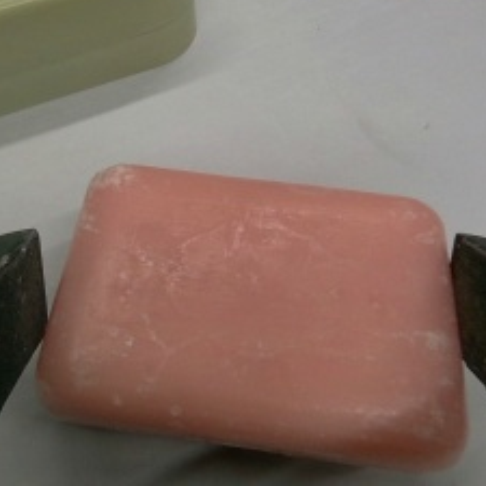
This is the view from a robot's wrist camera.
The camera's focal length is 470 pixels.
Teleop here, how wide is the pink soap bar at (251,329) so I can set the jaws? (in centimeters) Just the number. 4.5
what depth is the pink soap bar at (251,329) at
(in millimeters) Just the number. 76
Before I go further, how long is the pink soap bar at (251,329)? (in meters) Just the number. 0.067
